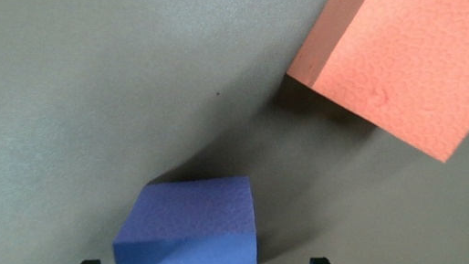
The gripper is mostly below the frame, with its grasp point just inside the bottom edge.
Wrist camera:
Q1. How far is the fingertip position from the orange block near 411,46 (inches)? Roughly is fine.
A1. 5 in

